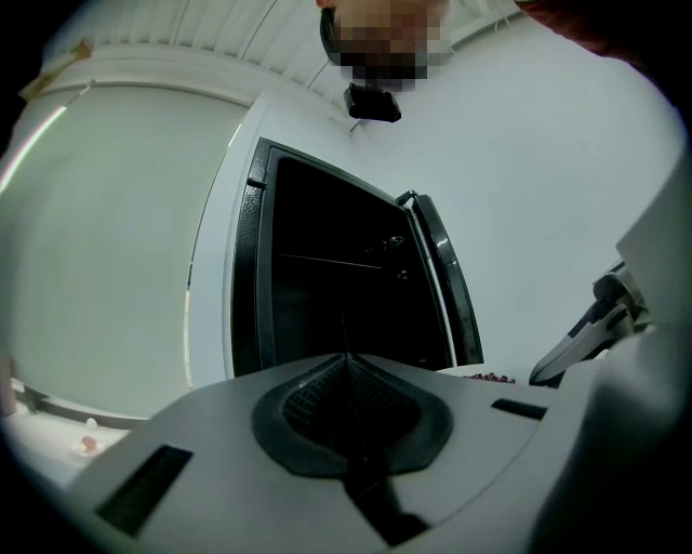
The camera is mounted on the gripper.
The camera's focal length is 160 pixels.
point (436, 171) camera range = 850 mm.
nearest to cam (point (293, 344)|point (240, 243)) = Point (240, 243).
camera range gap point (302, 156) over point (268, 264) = 83 mm.
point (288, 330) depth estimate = 419 mm.
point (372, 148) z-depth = 1234 mm.
